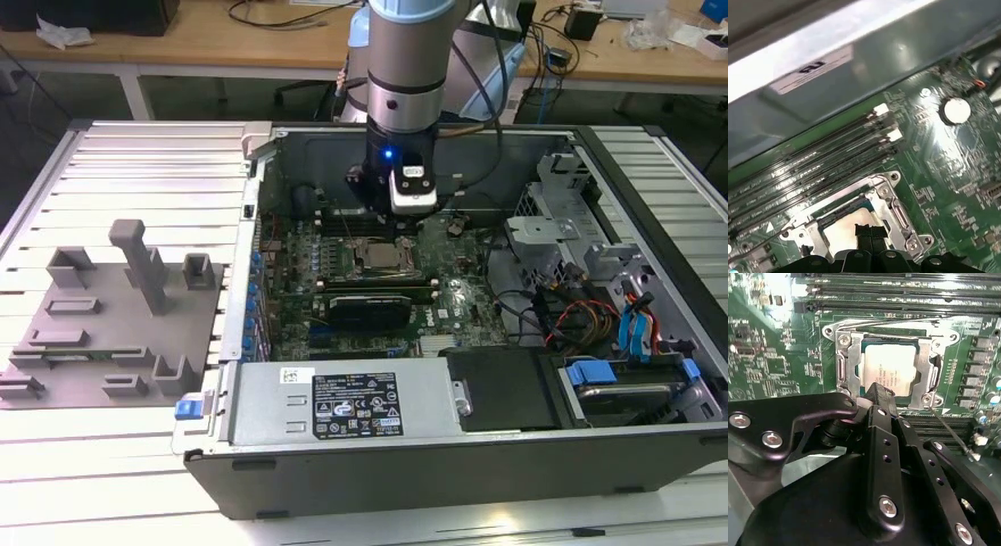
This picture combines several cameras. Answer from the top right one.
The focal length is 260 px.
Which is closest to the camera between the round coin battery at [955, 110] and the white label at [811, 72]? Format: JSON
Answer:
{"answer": "white label"}
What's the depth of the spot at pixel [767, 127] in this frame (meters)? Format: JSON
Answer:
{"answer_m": 0.138}
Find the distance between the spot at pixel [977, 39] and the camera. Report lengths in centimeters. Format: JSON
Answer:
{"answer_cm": 21.1}
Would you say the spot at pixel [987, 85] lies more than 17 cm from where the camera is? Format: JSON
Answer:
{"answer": true}
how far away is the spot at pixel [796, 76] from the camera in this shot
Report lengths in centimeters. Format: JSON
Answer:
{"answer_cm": 8.6}
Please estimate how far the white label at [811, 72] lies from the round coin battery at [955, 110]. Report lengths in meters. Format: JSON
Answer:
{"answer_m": 0.142}
